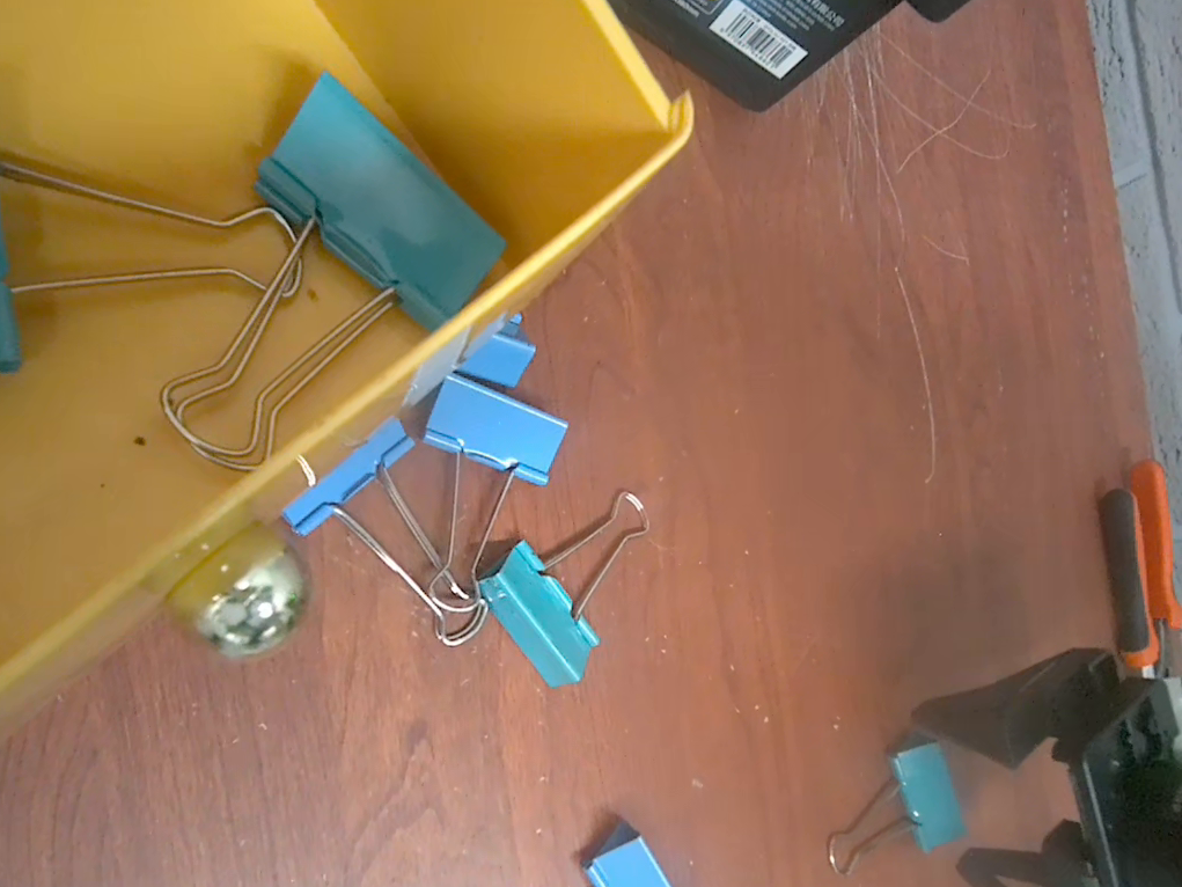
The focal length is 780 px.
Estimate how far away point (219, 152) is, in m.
0.17
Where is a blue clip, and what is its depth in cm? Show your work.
Position in the image: (342, 173)
Endpoints: (340, 256), (419, 159)
Size in the image = √((419 − 340)² + (256 − 159)²) = 125 px
Physical size ≈ 2.8 cm
Depth = focal length × physical size ÷ size in the image = 780 × 2.8 ÷ 125 = 17.5 cm
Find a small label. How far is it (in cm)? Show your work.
Position in the image: (742, 28)
Endpoints: (721, 13), (792, 65)
Size in the image = √((792 − 721)² + (65 − 13)²) = 88 px
Physical size ≈ 3.8 cm
Depth = focal length × physical size ÷ size in the image = 780 × 3.8 ÷ 88 = 33.7 cm
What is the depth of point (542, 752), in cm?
30.9
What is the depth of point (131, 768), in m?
0.24
